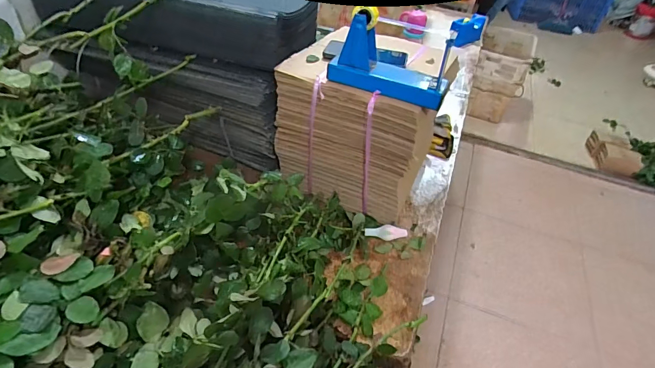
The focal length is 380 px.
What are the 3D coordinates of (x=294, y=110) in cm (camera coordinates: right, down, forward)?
(-6.4, -14.2, 73.9)

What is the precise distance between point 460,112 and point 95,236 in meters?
1.11

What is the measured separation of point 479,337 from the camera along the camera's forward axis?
5.282ft

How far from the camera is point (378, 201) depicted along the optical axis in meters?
0.80

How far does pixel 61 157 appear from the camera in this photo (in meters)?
0.62

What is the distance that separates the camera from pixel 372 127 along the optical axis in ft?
2.24

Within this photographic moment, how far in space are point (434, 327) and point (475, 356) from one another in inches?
7.47

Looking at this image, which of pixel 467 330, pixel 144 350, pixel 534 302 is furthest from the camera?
pixel 534 302

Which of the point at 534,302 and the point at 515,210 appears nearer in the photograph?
the point at 534,302

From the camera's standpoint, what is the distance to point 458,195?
234.0 centimetres

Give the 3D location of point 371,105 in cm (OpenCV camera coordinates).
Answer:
(7.6, -13.5, 65.9)

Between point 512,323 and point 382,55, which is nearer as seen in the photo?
point 382,55

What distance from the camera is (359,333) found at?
0.63m

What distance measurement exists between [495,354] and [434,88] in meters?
1.38

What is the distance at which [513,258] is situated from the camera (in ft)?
6.60

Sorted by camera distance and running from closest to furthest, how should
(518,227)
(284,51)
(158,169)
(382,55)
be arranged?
(158,169), (284,51), (382,55), (518,227)

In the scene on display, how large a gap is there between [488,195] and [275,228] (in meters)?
2.10

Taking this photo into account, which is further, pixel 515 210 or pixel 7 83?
pixel 515 210

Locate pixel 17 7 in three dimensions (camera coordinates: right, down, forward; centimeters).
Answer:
(-69.5, -39.6, 85.4)

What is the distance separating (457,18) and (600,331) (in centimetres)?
165.9

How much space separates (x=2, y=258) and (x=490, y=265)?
1.97 metres

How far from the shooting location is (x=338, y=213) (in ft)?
2.66

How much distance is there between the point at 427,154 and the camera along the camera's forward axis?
1057mm
